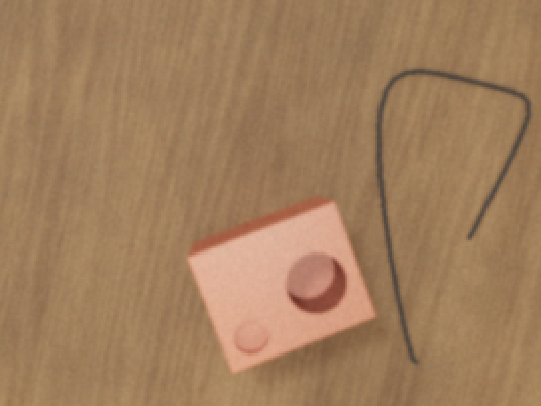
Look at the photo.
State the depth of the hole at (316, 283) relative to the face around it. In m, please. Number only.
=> 0.042
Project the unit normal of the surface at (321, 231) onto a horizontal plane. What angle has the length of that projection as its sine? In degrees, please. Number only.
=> 0
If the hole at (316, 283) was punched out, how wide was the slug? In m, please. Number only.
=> 0.033
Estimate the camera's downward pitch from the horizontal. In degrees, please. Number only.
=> 85
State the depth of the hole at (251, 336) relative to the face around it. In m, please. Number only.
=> 0.006
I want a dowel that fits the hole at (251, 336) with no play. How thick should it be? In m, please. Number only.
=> 0.018
